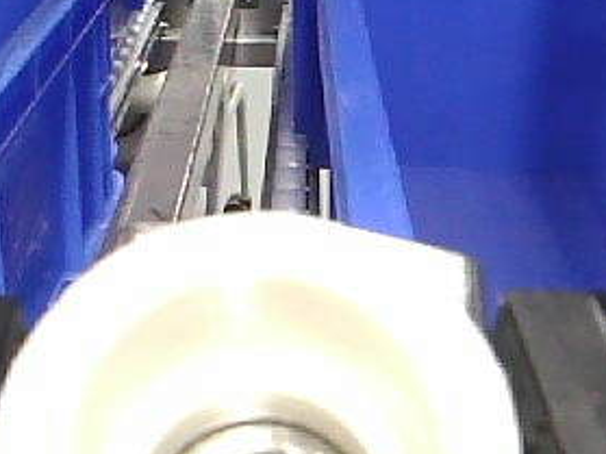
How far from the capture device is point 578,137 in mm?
669

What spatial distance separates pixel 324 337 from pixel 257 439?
0.037 ft

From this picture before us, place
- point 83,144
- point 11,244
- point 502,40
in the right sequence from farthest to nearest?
point 502,40 > point 83,144 > point 11,244

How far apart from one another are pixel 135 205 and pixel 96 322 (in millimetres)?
556

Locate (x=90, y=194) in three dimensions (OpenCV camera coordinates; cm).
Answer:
(-11.4, -1.7, 57.3)

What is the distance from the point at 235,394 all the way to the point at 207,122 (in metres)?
0.685

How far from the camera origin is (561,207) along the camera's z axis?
64.5 centimetres

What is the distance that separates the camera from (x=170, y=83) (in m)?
0.799

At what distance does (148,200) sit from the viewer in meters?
0.660

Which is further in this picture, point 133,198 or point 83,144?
point 133,198

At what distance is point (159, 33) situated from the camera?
3.079 ft

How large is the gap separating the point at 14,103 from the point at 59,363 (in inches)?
12.75

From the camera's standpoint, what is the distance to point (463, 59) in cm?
64.7

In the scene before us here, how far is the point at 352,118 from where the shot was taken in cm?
35.3

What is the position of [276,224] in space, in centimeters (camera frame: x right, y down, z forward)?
(-0.3, 0.0, 10.7)

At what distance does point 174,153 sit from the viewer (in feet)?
2.307

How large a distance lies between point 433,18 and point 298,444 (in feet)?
1.819

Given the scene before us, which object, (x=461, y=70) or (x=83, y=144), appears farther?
(x=461, y=70)

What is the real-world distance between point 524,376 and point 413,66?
0.562 m

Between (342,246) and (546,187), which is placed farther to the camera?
(546,187)

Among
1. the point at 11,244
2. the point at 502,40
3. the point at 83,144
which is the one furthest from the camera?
the point at 502,40

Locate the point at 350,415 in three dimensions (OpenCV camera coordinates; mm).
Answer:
(4, 18, 105)

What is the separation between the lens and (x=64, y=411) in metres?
0.096
